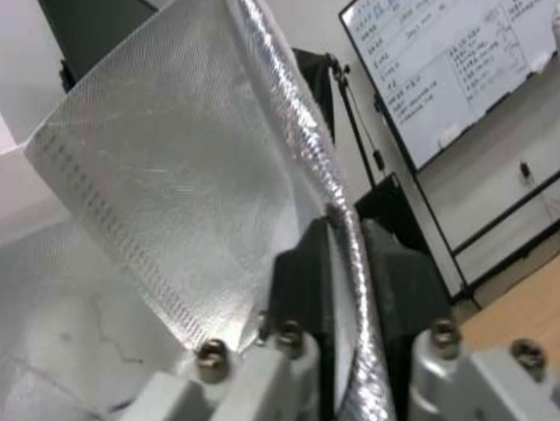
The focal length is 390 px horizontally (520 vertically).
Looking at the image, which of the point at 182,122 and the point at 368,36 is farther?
the point at 368,36

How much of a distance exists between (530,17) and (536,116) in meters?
0.52

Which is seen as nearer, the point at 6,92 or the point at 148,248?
the point at 148,248

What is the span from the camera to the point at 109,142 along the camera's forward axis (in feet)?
0.58

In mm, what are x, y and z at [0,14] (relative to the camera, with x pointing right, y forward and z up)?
(-732, 1101, 386)

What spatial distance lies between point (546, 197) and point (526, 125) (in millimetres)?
387

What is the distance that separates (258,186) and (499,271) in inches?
112.74

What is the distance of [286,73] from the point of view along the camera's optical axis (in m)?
0.14

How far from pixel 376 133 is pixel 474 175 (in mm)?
713

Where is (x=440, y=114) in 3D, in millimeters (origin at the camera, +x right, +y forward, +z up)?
(970, 2301, 431)

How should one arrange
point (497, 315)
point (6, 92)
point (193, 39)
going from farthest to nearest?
point (6, 92) → point (497, 315) → point (193, 39)

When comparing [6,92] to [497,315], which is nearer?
[497,315]

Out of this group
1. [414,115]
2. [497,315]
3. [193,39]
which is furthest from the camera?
[414,115]

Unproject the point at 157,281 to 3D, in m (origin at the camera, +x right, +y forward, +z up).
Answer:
(-0.058, 0.192, -0.026)

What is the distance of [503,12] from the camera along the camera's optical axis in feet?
7.14

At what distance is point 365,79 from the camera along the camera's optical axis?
2.53 meters

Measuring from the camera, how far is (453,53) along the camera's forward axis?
225.1 centimetres

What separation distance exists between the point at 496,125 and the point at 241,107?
2.76 metres

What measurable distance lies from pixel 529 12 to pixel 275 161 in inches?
101.35

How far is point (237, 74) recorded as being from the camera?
0.573ft

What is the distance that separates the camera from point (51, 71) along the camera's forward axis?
1200 millimetres

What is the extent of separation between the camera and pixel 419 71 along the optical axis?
229.8cm

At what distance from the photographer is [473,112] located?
2.26m
